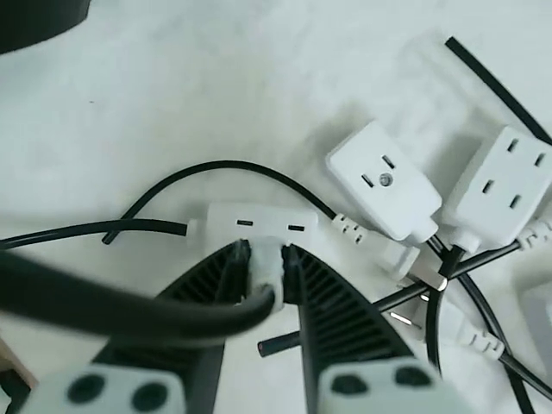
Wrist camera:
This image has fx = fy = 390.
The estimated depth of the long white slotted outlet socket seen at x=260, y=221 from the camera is 7.0 in.
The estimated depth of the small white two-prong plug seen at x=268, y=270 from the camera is 5.0 in.
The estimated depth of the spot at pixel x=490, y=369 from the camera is 6.9 in.
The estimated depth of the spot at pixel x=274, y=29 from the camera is 7.5 in.
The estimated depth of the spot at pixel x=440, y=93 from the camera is 7.4 in.
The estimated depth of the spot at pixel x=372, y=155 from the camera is 6.5 in.
